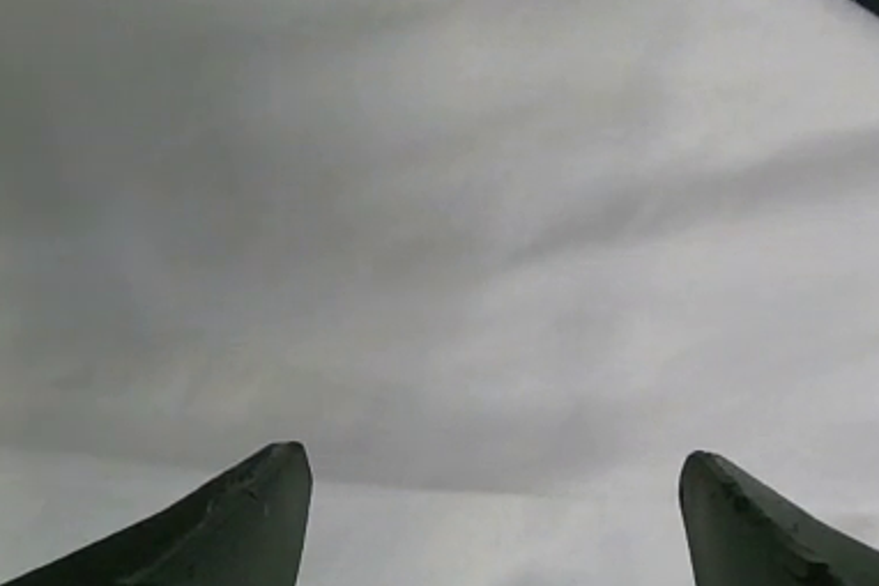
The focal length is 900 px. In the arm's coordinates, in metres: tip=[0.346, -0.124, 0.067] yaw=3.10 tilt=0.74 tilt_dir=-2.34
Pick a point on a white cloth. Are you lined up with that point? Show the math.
White cloth: at (371, 129)
Going straight down, the gripper lands at: (360, 369)
Offset right in the image ≈ 0.004 m
Offset up in the image ≈ 0.050 m
Image right, in the arm's axes = (cos(yaw), sin(yaw)) = (cos(3.10), sin(3.10)) = (-0.999, 0.042)
Image up, in the arm's axes = (-sin(yaw), cos(yaw)) = (-0.042, -0.999)
Move = offset right · image right + offset up · image up = 0.004 · (-0.999, 0.042) + 0.050 · (-0.042, -0.999) = (-0.006, -0.050) m
New position = tip + move = (0.346, -0.124) + (-0.006, -0.050) = (0.340, -0.174) m
Distance to move = √((-0.006)² + (-0.050)²) = 0.050 m
Lined up (within 0.02 m)? 0.050 ≥ 0.02, so no
